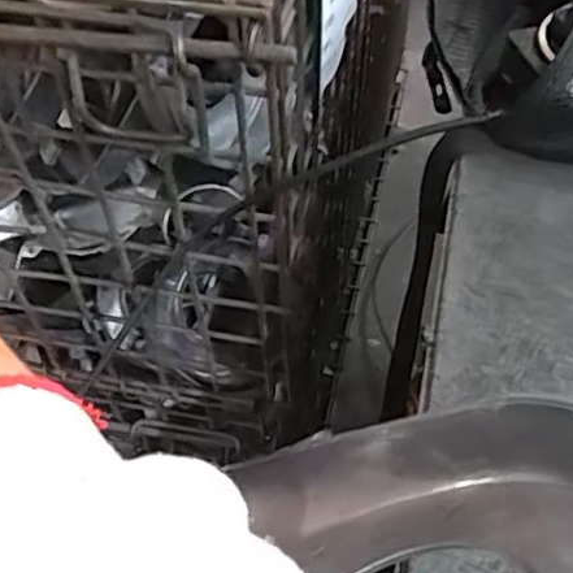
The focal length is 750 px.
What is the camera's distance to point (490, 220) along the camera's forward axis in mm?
404

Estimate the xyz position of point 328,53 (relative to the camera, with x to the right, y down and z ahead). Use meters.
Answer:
(0.031, -0.168, 0.553)

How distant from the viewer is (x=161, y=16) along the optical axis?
0.38 metres

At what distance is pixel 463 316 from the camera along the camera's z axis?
369 mm

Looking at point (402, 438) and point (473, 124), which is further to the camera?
point (473, 124)

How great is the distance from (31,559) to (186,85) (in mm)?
292

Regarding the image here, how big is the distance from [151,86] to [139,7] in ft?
0.17

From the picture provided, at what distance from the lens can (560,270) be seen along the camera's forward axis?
38.7cm

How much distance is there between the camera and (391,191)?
133.5cm

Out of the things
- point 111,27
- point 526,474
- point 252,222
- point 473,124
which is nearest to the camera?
point 526,474

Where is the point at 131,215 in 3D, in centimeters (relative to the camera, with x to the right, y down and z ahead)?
(-11.1, -5.1, 55.5)

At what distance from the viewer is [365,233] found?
1.29 meters

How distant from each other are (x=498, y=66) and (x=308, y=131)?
16.2 cm

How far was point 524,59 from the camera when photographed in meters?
0.45

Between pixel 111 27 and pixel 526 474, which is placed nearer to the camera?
pixel 526 474

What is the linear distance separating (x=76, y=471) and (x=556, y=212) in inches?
12.35

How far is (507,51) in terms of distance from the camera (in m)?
0.45

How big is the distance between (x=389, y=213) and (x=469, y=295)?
972 mm

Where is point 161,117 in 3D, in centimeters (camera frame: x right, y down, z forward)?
(-7.3, -9.9, 45.1)

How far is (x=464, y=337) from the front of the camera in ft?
1.19

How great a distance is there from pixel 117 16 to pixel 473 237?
0.701 feet

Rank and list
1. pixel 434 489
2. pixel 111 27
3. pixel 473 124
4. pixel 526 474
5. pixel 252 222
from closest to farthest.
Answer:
pixel 526 474 < pixel 434 489 < pixel 111 27 < pixel 473 124 < pixel 252 222

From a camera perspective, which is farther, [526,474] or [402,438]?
[402,438]
